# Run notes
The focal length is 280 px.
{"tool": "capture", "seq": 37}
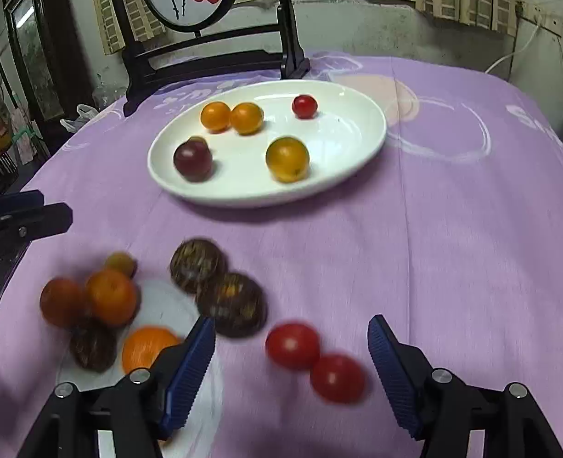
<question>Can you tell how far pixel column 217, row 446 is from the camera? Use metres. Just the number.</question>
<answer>0.124</answer>
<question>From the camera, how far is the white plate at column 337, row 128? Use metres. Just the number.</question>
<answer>0.309</answer>
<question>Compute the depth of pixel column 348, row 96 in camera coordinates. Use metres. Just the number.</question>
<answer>0.322</answer>
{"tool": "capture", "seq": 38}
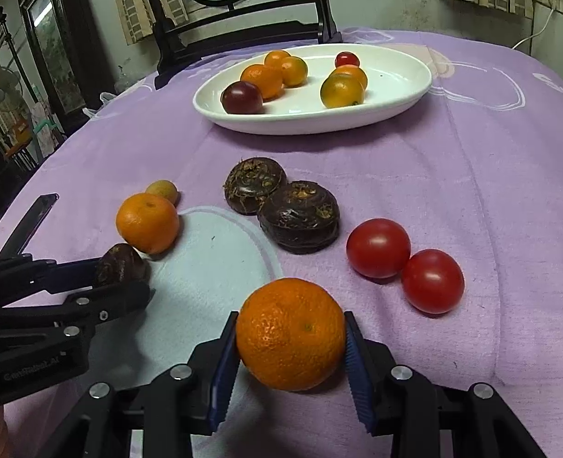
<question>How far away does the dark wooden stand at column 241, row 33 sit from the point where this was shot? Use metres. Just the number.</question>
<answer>0.449</answer>
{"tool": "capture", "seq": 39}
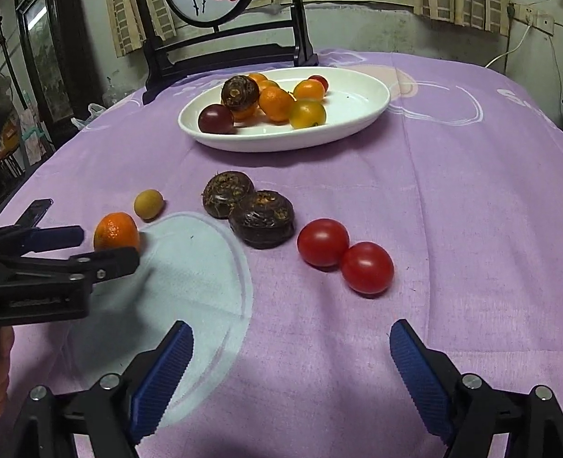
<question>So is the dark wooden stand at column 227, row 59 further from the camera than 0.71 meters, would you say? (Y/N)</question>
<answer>N</answer>
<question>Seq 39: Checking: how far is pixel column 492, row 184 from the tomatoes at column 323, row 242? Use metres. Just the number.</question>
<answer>0.172</answer>
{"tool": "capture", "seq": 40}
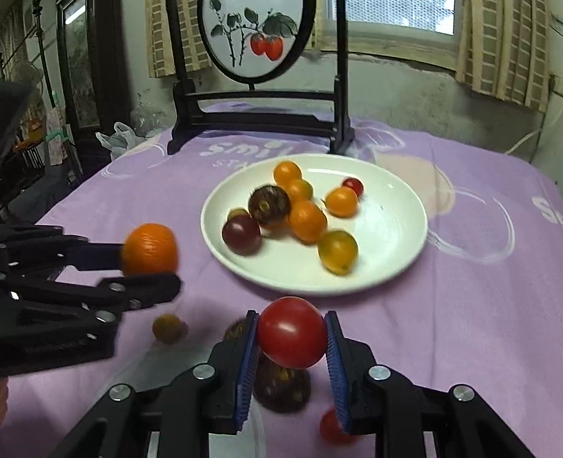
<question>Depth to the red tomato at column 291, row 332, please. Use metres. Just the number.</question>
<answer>0.100</answer>
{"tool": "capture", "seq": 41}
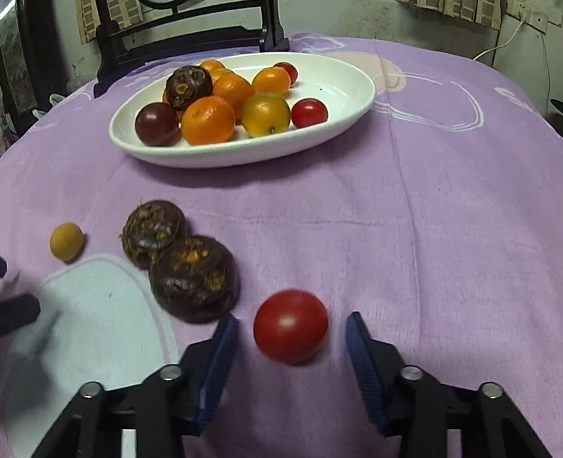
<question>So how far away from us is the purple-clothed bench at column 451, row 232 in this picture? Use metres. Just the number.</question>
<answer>0.149</answer>
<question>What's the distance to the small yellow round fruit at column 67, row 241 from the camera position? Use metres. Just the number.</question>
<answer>0.152</answer>
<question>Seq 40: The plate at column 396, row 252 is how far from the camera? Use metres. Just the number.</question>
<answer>0.278</answer>
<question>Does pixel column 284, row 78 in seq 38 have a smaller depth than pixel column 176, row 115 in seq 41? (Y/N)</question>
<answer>N</answer>
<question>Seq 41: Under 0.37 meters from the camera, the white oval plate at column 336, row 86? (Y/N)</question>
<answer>Y</answer>
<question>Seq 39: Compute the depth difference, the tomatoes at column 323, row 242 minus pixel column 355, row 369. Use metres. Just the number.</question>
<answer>0.036</answer>
